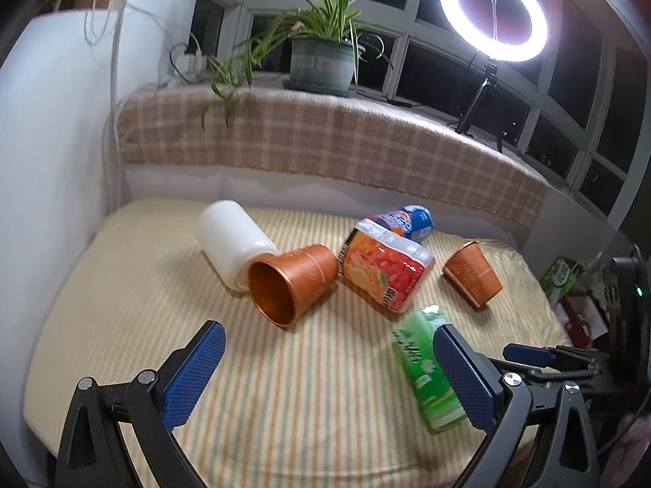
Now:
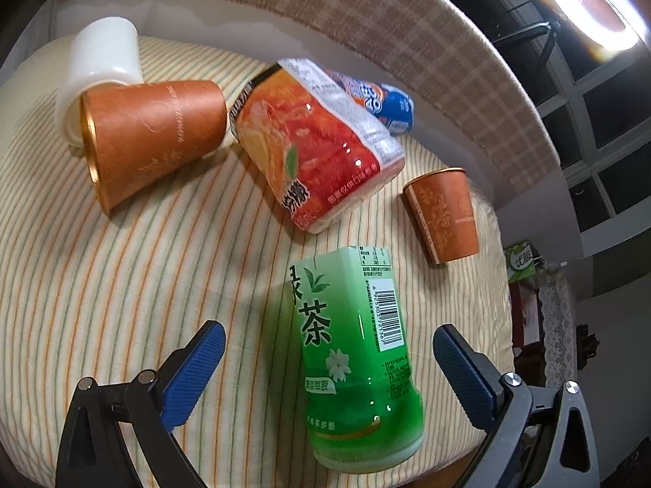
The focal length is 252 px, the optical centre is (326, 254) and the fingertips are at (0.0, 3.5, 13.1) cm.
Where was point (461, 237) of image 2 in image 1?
[487, 283]
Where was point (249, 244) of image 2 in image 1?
[369, 327]
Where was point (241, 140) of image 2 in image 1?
[347, 274]
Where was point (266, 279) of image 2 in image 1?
[384, 343]
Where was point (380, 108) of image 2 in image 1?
[411, 227]
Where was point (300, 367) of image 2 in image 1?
[411, 377]
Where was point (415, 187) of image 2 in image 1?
[448, 267]
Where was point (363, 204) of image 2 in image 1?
[421, 289]
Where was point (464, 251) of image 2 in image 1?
[492, 291]
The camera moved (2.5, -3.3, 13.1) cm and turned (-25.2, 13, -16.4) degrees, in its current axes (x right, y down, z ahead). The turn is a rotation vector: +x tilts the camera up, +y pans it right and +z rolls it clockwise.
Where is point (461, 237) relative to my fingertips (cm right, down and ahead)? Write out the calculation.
Same point in image 1: (487, 283)
Lens distortion: too large to triangulate
Depth ≈ 20.7 cm
Right of the camera ≈ 12.4 cm
Down from the camera ≈ -1.6 cm
From the fingertips = (right, down, depth) − fingertips = (12.4, -1.6, 20.7) − (0.0, 3.5, 13.1) = (12.4, -5.1, 7.6) cm
Would the fingertips close on that exact spot? no
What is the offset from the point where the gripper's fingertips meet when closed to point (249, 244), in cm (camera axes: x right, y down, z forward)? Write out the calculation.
Same point in image 1: (369, 327)
Lens distortion: small
Corrected for the turn = (369, 327) rotated by (25.2, -13, 16.4) degrees = (305, 215)
Disparity in x = 305 − 249 = 56 px
Pixels from centre = 305 − 326 = -21 px
Depth = (focal length × move right − pixels from centre × move ahead) ÷ disparity = (252 × 2.5 − (-21) × 13.1) ÷ 56 = (630 − (-275.1)) ÷ 56 = 905.1 ÷ 56 = 16.2 cm
Right of the camera ≈ -5.1 cm
Down from the camera ≈ -0.7 cm
From the fingertips = (right, down, depth) − fingertips = (-5.1, -0.7, 16.2) − (0.0, 3.5, 13.1) = (-5.1, -4.2, 3.1) cm
Would the fingertips close on that exact spot? no
